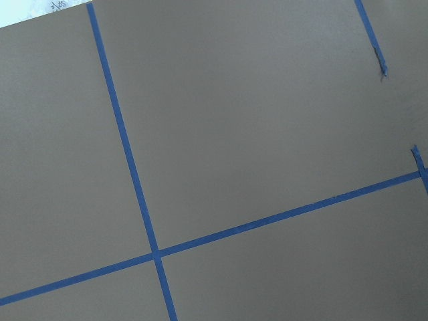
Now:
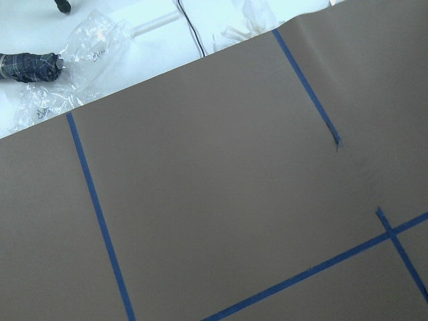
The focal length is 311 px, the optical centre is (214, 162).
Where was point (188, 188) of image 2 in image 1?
[215, 101]
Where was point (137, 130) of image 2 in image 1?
[165, 31]
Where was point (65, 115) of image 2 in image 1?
[85, 6]
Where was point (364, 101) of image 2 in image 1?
[419, 29]
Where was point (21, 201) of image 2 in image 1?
[34, 94]
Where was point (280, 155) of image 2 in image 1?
[319, 77]
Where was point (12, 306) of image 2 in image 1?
[23, 200]
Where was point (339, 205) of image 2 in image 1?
[374, 137]
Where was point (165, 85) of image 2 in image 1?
out of view
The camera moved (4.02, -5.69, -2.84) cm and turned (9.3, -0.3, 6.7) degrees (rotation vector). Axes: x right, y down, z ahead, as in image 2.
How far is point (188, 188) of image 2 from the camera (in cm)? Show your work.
In image 1: (215, 101)
Lens distortion: small
Without the rotation = (215, 101) rotated by (-9.3, 0.3, -6.7) degrees = (213, 152)
Parallax in y = 152 - 188 = -36 px
Pixels from centre = 152 - 162 = -10 px
Depth = (focal length * move down - pixels from centre * move ahead) / parallax = (311 * (-5.69) - (-10) * (-2.84)) / (-36) = (-1769.59 - 28.4) / (-36) = -1797.99 / (-36) = 49.9 cm
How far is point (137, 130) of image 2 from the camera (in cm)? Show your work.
In image 1: (165, 31)
Lens distortion: small
Without the rotation = (165, 31) rotated by (-9.3, 0.3, -6.7) degrees = (158, 93)
Parallax in y = 93 - 130 = -37 px
Pixels from centre = 93 - 162 = -69 px
Depth = (focal length * move down - pixels from centre * move ahead) / parallax = (311 * (-5.69) - (-69) * (-2.84)) / (-37) = (-1769.59 - 195.96) / (-37) = -1965.55 / (-37) = 53.1 cm
